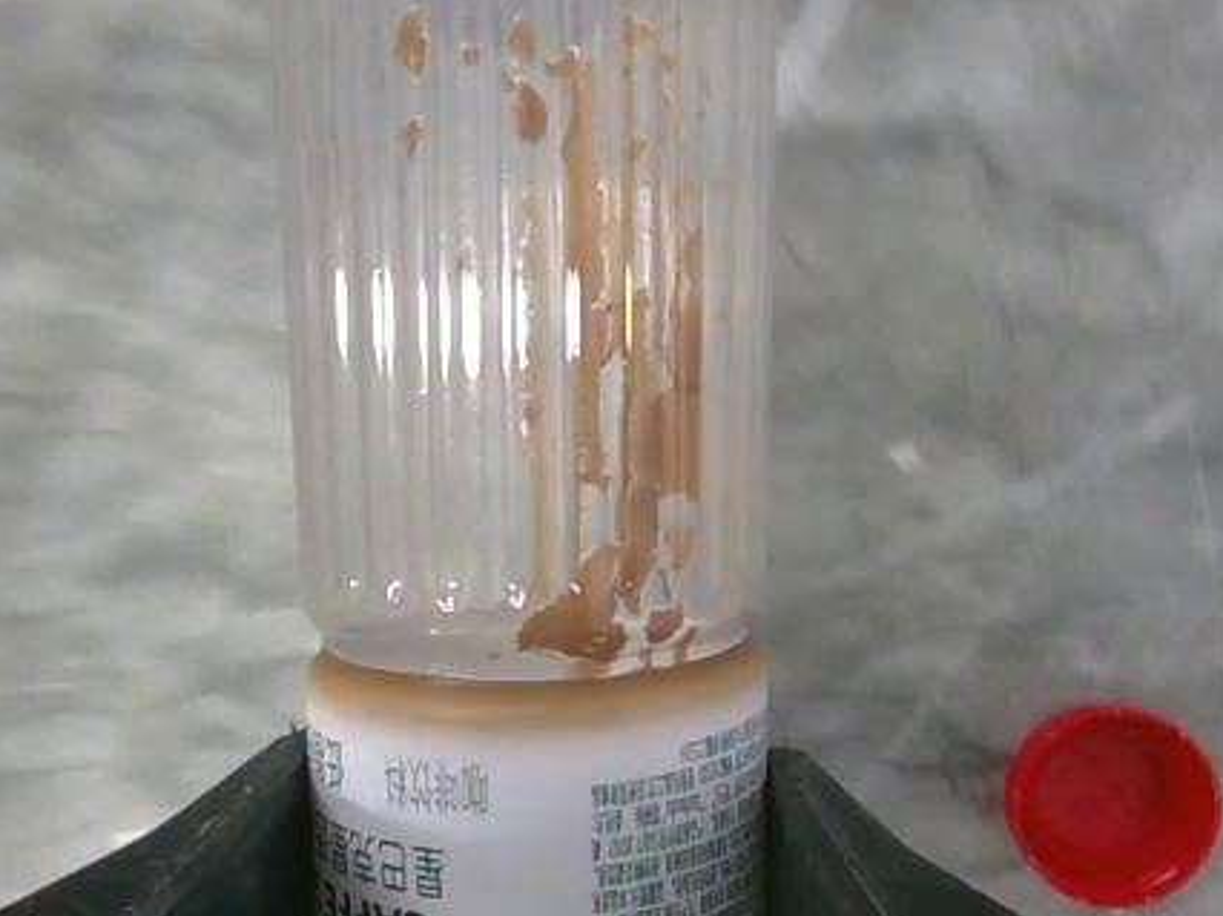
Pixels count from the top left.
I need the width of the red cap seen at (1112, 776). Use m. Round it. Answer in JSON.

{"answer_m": 0.03}

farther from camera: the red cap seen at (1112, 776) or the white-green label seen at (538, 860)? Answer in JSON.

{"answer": "red cap"}

